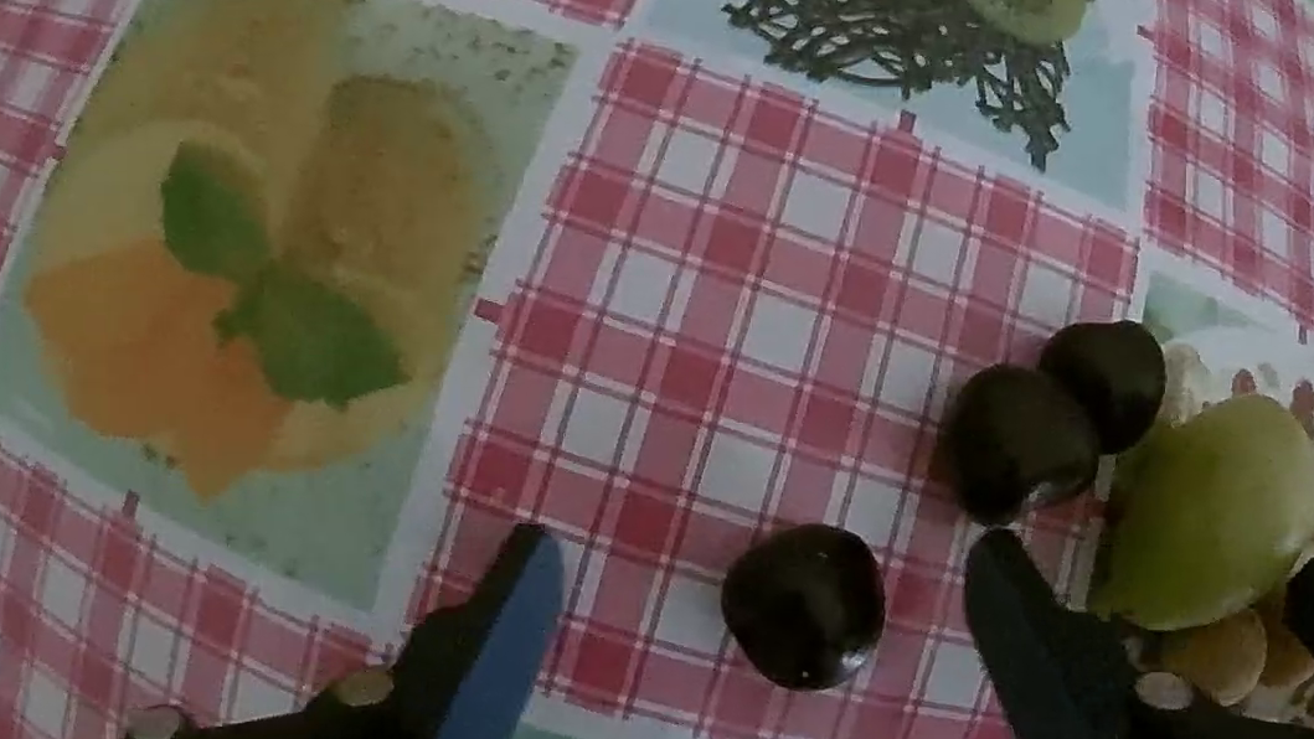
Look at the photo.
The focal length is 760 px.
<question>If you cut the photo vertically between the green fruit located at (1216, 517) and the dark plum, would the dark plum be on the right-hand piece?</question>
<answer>no</answer>
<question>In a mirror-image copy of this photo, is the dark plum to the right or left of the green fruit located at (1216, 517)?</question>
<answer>right</answer>
